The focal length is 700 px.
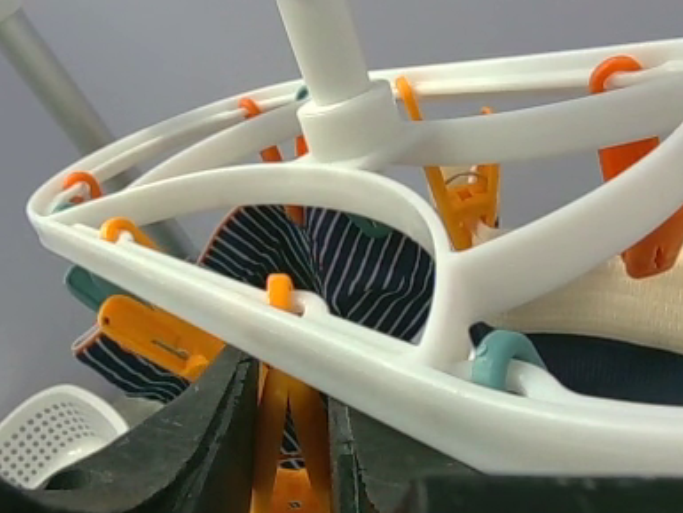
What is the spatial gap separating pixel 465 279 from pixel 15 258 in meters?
0.803

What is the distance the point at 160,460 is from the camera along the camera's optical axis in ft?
0.266

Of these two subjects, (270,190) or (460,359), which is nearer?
(460,359)

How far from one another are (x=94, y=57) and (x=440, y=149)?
0.655 meters

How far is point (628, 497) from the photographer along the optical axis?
3.4 cm

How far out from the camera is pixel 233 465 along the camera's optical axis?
9.4 cm

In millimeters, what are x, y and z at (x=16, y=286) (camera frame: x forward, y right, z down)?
(813, -385, 36)

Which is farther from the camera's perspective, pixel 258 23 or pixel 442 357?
pixel 258 23

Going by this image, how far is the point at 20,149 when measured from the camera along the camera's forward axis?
801 mm

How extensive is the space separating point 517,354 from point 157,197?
0.124 metres

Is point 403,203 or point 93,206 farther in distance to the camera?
point 93,206

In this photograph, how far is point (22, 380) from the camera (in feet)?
2.720

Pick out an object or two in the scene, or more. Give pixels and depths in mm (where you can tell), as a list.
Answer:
- orange peg [297,505]: 131 mm
- hanger [447,286]

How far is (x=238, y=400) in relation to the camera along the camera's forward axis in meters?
0.105

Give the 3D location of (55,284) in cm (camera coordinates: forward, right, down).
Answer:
(84.8, -35.2, 3.5)

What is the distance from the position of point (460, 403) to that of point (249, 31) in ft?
1.749

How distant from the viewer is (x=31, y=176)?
0.813 m

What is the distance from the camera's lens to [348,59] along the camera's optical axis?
6.41 inches
